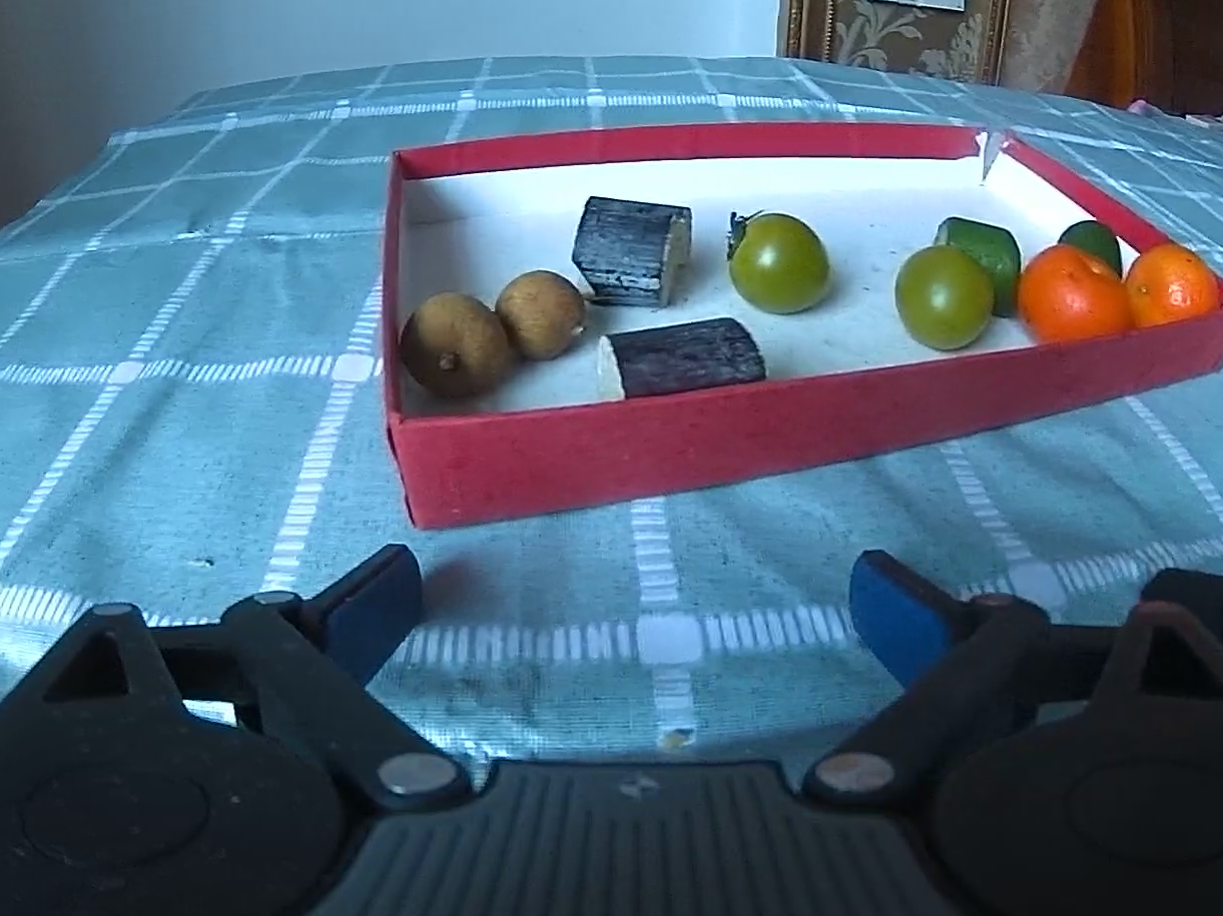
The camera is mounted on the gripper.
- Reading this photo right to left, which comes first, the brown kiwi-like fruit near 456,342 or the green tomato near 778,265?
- the green tomato
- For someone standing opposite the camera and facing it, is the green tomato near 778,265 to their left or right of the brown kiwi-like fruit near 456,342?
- left
